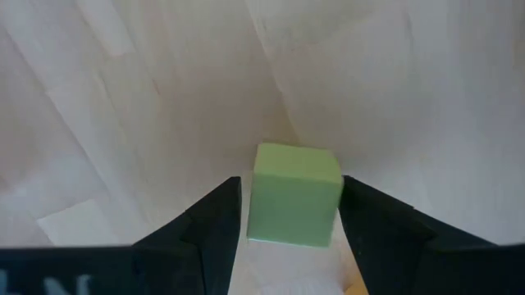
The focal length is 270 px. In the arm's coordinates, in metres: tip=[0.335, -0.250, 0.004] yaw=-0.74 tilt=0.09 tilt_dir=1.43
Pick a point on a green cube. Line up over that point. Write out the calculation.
Green cube: pixel (295, 194)
Spot straight below the gripper: (286, 192)
Error right in the picture ≈ 0.003 m
Error up in the picture ≈ 0.007 m
Picture right, in the arm's axes = (cos(yaw), sin(yaw)) = (cos(-0.74), sin(-0.74)) = (0.738, -0.674)
Picture up, in the arm's axes = (-sin(yaw), cos(yaw)) = (0.674, 0.738)
Move = error right × picture right + error up × picture up = 0.003 × (0.738, -0.674) + 0.007 × (0.674, 0.738) = (0.007, 0.003) m
Goal = tip + move = (0.335, -0.250) + (0.007, 0.003) = (0.342, -0.247) m
Distance to move = √(0.007² + 0.003²) = 0.008 m
Lined up before the move (within 0.02 m)? 0.008 < 0.02, so yes
